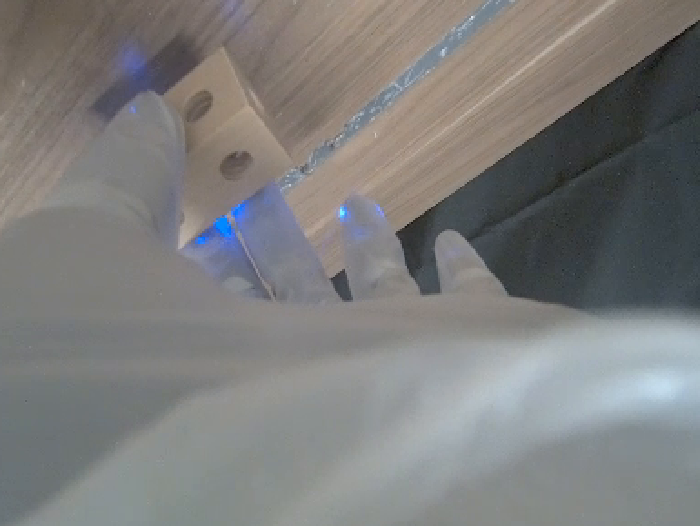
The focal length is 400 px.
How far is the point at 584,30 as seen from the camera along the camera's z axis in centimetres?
31.3

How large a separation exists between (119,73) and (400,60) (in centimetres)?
14.5

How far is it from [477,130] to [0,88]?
0.334m

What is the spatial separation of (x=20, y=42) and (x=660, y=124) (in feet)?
1.738

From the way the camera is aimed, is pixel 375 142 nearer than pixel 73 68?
No

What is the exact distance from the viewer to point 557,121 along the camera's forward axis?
0.461 m

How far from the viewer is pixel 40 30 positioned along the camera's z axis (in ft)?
0.389

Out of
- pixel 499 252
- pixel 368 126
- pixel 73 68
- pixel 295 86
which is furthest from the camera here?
pixel 499 252

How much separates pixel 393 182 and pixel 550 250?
21.3 cm

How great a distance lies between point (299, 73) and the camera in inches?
7.64

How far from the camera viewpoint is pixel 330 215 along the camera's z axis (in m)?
0.358

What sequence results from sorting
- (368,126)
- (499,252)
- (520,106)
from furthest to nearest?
(499,252), (520,106), (368,126)

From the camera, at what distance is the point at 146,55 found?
14.4 cm

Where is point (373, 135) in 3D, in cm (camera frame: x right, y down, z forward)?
(1.4, -7.9, 28.0)

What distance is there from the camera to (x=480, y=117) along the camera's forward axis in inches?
13.67

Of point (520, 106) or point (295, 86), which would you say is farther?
point (520, 106)

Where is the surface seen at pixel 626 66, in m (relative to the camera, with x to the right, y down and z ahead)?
(0.267, -0.176, 0.430)

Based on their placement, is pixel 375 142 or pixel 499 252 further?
pixel 499 252

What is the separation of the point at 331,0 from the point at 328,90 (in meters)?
0.048

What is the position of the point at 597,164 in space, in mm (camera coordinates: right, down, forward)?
(258, -94, 458)

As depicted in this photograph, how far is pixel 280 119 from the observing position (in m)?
0.214

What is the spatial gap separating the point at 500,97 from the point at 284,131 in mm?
199

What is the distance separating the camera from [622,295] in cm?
44.4
